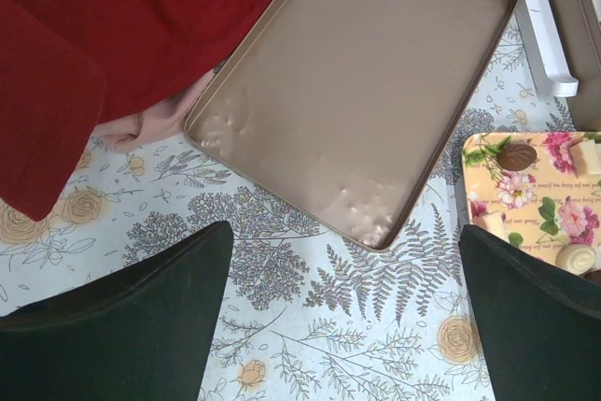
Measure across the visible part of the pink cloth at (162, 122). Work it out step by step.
Real span ≈ 2.8 cm
Endpoints: (154, 105), (169, 136)
Apparent span = √((169 − 154)² + (136 − 105)²) = 34 px
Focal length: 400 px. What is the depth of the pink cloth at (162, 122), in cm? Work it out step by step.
Depth = focal length × real span ÷ apparent span = 400 × 2.8 ÷ 34 = 32.9 cm
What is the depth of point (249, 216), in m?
0.34
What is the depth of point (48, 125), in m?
0.18
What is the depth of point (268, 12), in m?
0.37
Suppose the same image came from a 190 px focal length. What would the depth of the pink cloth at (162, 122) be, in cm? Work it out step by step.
Depth = focal length × real span ÷ apparent span = 190 × 2.8 ÷ 34 = 15.6 cm
